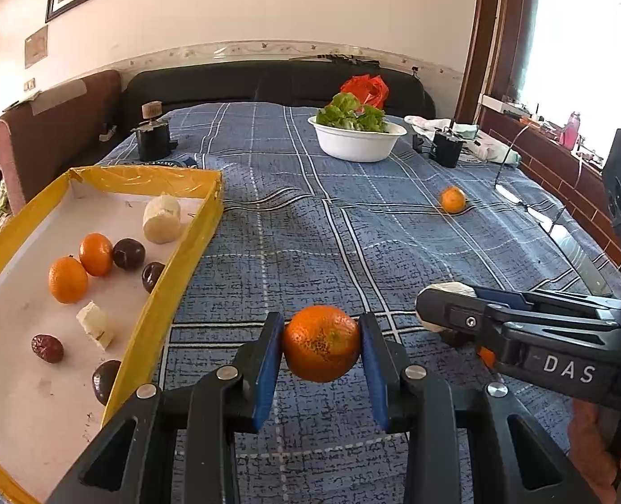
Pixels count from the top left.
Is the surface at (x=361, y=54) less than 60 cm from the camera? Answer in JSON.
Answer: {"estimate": false}
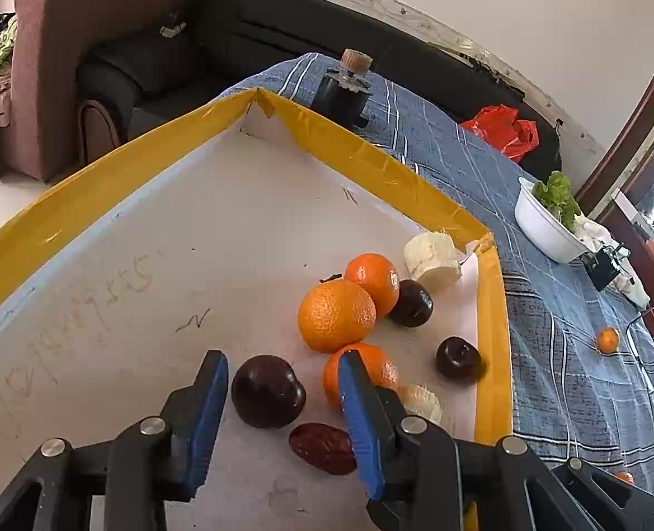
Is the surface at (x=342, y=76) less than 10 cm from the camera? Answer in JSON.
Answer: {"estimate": false}
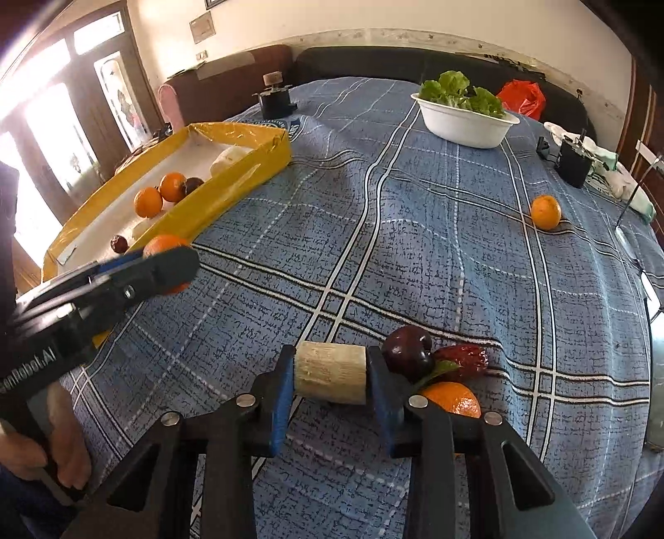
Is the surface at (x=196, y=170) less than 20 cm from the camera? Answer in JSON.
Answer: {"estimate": false}
